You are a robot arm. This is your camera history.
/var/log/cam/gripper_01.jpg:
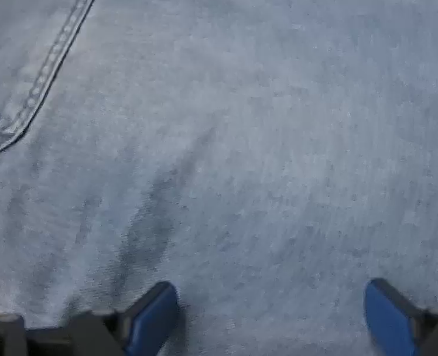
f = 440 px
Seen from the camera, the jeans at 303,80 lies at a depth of 15.3 cm.
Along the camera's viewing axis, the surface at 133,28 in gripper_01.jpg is 16.6 cm out.
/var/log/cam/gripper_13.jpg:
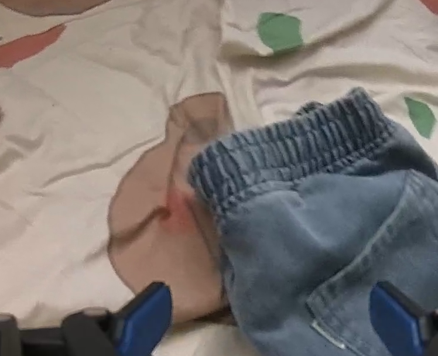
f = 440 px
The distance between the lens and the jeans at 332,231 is 25.1 cm.
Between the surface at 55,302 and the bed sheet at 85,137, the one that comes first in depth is the surface at 55,302.
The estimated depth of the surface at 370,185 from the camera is 28.5 cm.
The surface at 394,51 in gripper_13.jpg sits 46.1 cm from the camera.
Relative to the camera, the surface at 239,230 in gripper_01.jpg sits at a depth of 14.0 cm.
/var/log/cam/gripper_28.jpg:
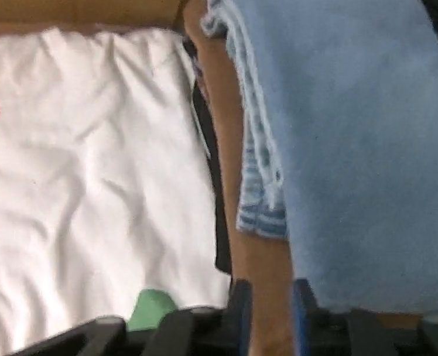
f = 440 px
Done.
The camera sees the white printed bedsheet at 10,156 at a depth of 32.1 cm.
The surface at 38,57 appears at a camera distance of 35.8 cm.
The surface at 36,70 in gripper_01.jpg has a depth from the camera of 16.6 cm.
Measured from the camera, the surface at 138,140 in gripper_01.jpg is 15.0 cm away.
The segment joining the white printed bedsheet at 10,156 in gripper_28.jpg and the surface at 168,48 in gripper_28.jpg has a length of 18.9 cm.
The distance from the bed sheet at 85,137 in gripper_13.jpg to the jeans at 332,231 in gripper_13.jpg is 18.3 cm.
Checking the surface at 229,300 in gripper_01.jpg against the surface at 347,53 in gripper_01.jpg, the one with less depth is the surface at 229,300 in gripper_01.jpg.
